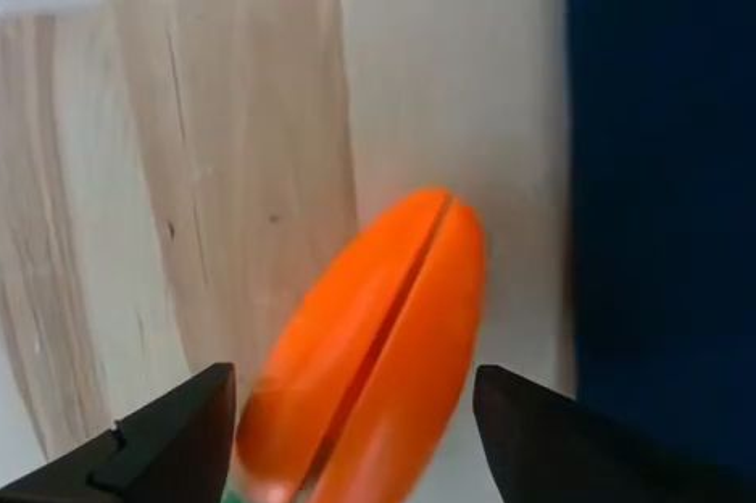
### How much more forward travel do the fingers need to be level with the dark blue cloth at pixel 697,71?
approx. 2.5 cm

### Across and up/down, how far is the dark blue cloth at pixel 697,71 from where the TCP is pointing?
right: 7.3 cm, up: 6.3 cm

